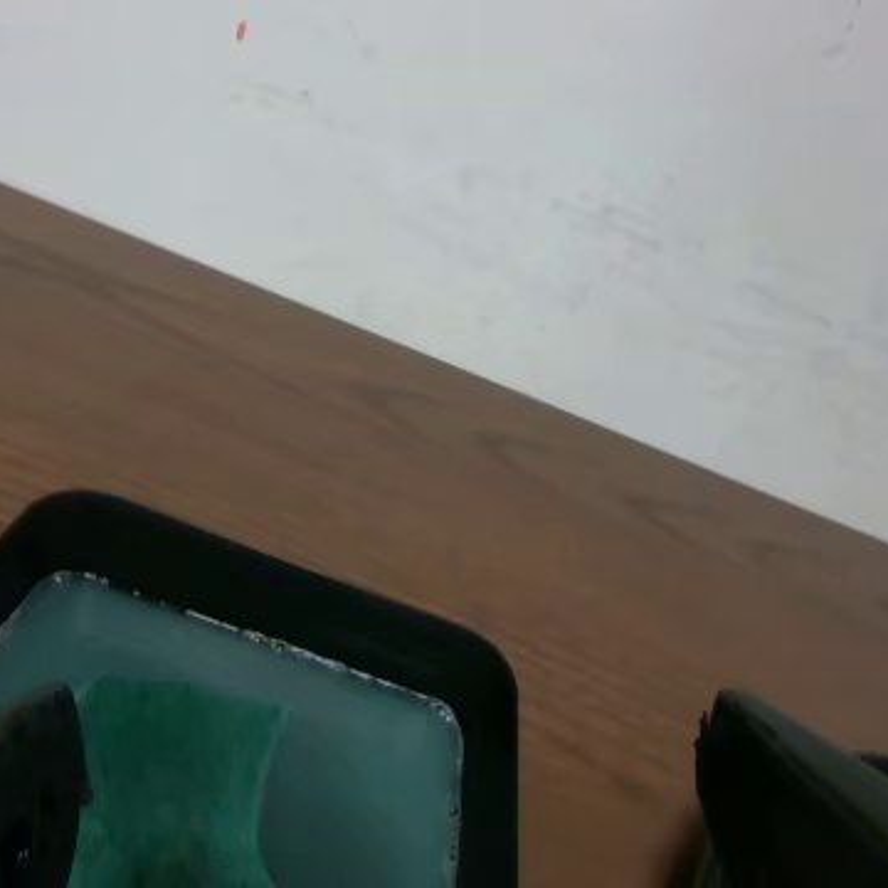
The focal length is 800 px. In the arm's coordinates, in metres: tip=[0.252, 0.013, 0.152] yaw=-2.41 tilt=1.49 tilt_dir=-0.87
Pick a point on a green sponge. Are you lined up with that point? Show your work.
Green sponge: at (181, 741)
Going straight down, the gripper lands: below the picture
Offset right in the picture ≈ -0.015 m
Offset up in the picture ≈ 0.094 m
Picture right, in the arm's axes = (cos(yaw), sin(yaw)) = (cos(-2.41), sin(-2.41)) = (-0.744, -0.668)
Picture up, in the arm's axes = (-sin(yaw), cos(yaw)) = (0.668, -0.744)
Move = offset right × picture right + offset up × picture up = -0.015 × (-0.744, -0.668) + 0.094 × (0.668, -0.744) = (0.074, -0.060) m
Goal = tip + move = (0.252, 0.013) + (0.074, -0.060) = (0.326, -0.047) m
Length of the move = √(0.074² + (-0.060)²) = 0.095 m
Lined up (within 0.02 m)? 0.095 ≥ 0.02, so no
